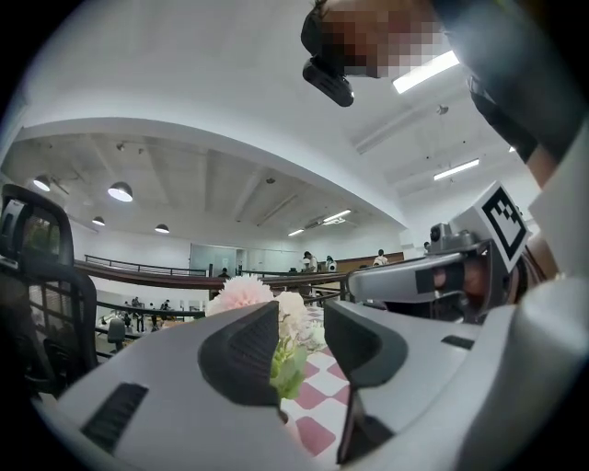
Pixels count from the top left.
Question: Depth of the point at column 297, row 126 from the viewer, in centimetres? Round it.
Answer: About 166cm from the camera.

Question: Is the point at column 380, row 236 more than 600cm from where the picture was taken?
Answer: no

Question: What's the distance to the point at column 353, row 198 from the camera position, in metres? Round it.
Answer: Approximately 2.18m.

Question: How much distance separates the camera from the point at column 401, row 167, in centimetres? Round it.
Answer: 299cm or so.

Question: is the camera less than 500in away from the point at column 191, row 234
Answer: yes

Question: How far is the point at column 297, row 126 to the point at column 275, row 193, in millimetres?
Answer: I'd say 2872mm.

